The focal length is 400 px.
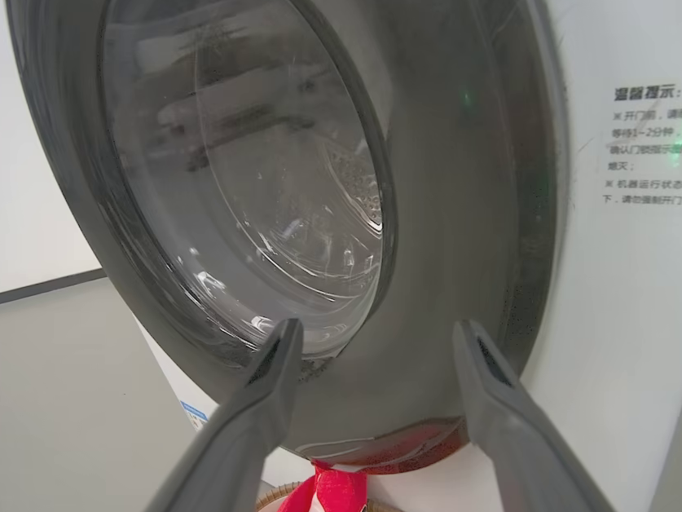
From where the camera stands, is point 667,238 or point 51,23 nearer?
point 667,238

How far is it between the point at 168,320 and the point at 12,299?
4.572ft

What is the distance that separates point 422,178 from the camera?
17.1cm

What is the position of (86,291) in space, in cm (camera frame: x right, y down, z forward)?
(-85.5, 12.0, 138.3)

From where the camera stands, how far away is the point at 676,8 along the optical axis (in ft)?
0.42

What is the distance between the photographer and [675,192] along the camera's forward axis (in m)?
0.15

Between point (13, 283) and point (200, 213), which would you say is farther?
point (13, 283)

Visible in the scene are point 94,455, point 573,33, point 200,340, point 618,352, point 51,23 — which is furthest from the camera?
point 94,455

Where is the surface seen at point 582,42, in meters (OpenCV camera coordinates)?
(0.092, -0.082, 0.147)

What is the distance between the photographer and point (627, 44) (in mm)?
139

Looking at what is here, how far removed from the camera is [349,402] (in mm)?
281

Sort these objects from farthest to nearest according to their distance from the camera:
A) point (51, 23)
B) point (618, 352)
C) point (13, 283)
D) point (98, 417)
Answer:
point (13, 283) > point (98, 417) > point (51, 23) > point (618, 352)

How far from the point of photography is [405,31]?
149 millimetres

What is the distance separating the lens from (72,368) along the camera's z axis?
976 millimetres

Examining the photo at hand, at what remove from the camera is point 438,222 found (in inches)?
6.85

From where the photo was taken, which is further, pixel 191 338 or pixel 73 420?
pixel 73 420

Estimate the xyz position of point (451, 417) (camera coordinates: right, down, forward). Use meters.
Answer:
(0.062, 0.091, 0.220)

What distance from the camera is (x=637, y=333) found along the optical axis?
179 millimetres

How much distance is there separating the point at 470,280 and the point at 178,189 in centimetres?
33.4

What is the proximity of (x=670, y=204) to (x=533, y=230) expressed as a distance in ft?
0.19

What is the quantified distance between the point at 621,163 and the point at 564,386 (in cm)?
12.6

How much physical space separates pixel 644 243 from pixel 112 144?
0.42m

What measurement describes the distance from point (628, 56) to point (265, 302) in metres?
0.34
